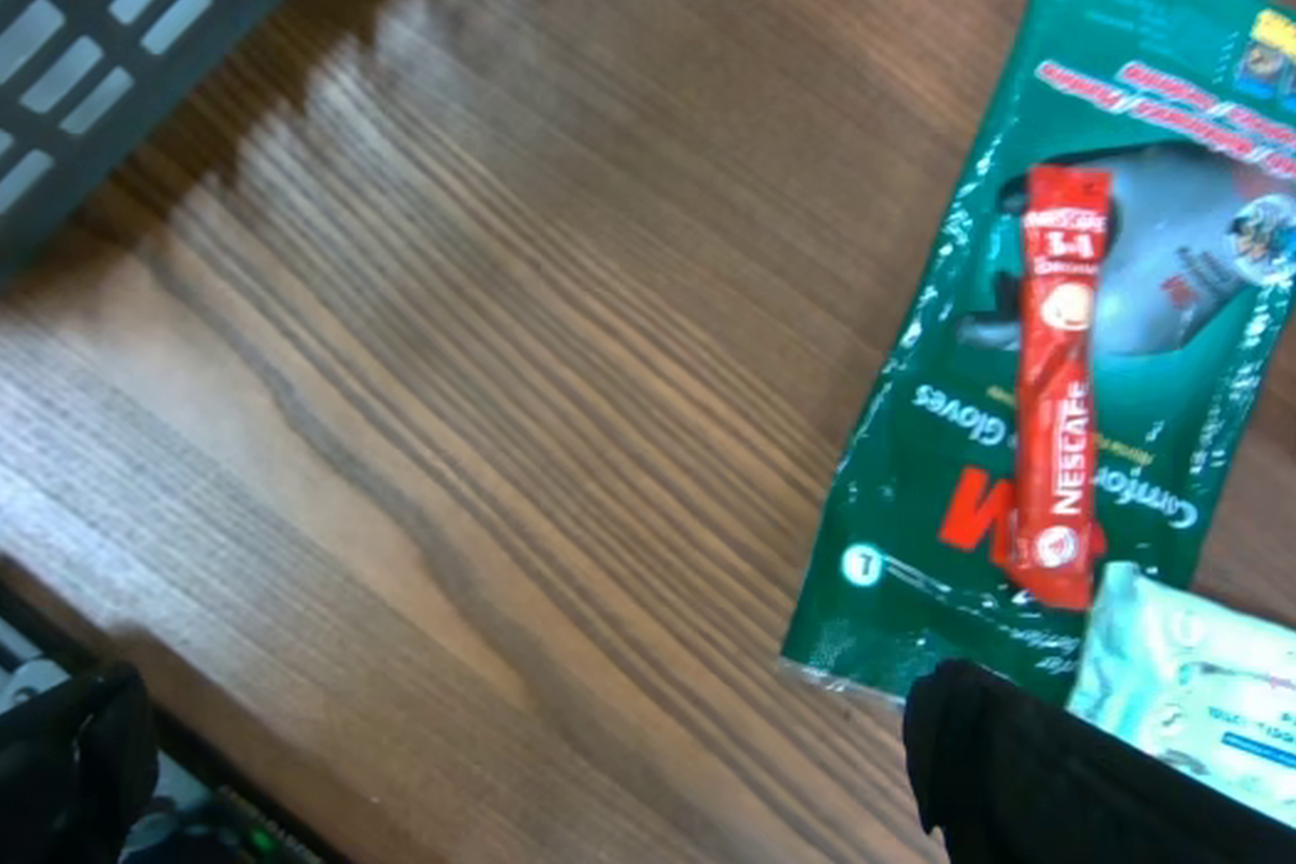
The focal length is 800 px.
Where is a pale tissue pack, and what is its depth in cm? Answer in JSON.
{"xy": [1200, 680], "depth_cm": 26.5}
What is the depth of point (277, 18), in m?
0.304
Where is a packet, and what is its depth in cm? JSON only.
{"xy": [1163, 72], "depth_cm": 28.7}
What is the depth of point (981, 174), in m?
0.289
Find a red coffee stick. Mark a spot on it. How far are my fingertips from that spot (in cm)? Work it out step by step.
Where the fingertips would meet: at (535, 704), depth ≈ 9.5 cm
Red coffee stick: at (1070, 193), depth ≈ 28.3 cm
Forward = object depth − fingertip depth = 28.3 − 9.5 = 18.8 cm
Right of the fingertips ≈ 18.9 cm
Down from the fingertips ≈ -11.5 cm
Total distance = √(forward² + right² + down²) = √(18.8² + 18.9² + (-11.5)²) = 29.0 cm
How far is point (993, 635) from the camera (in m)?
0.280
